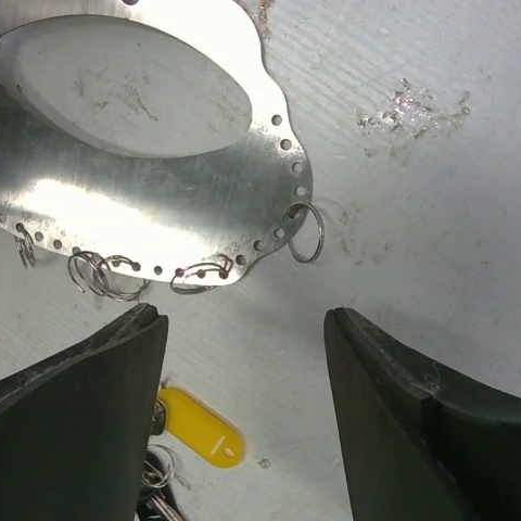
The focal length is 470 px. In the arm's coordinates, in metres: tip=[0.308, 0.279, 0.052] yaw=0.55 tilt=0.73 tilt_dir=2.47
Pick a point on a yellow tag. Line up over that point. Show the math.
Yellow tag: pixel (195, 423)
Spot straight below the gripper: (277, 282)
Error right in the image: about -0.037 m
Error up in the image: about -0.069 m
Image right, in the arm's axes = (cos(yaw), sin(yaw)) = (cos(0.55), sin(0.55)) = (0.853, 0.523)
Image up, in the arm's axes = (-sin(yaw), cos(yaw)) = (-0.523, 0.853)
Move = error right * image right + error up * image up = -0.037 * (0.853, 0.523) + (-0.069) * (-0.523, 0.853) = (0.005, -0.078) m
Goal = tip + move = (0.308, 0.279) + (0.005, -0.078) = (0.313, 0.201) m
Distance to move = sqrt(0.005^2 + (-0.078)^2) = 0.078 m
Lined up to begin with (within 0.02 m)? 0.078 >= 0.02, so no
